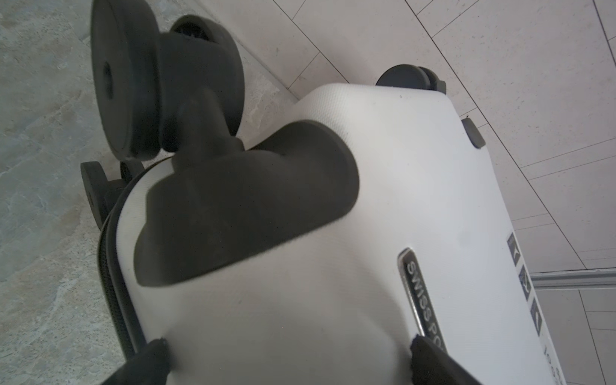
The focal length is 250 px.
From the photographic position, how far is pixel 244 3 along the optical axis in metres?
0.390

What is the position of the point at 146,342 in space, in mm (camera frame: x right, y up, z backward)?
(-59, -51, -85)

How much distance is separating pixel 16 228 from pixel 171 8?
31.5 cm

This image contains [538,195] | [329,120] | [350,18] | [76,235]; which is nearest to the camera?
[329,120]

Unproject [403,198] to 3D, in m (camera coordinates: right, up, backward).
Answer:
(0.046, -0.003, -0.129)

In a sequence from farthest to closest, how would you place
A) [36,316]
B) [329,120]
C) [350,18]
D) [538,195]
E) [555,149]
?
1. [538,195]
2. [555,149]
3. [350,18]
4. [36,316]
5. [329,120]

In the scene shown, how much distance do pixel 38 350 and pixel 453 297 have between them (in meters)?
0.287

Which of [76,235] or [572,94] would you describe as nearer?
[76,235]

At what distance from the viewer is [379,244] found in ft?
0.341

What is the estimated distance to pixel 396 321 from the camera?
96 mm

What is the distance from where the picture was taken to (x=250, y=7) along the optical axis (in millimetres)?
392

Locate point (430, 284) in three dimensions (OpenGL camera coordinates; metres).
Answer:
(0.056, -0.040, -0.120)

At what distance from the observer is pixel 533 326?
204mm

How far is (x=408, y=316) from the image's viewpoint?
100 mm

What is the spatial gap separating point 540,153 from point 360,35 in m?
0.371

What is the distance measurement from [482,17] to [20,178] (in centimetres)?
53.4

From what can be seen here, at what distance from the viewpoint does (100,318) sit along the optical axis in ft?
0.646

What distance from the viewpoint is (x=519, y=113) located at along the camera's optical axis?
1.450 ft

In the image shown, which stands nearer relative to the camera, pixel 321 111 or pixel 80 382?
pixel 321 111

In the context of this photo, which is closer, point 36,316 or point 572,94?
point 36,316

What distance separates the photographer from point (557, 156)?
0.481m

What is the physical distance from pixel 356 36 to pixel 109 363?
483mm

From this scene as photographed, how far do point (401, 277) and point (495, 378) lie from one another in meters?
0.092
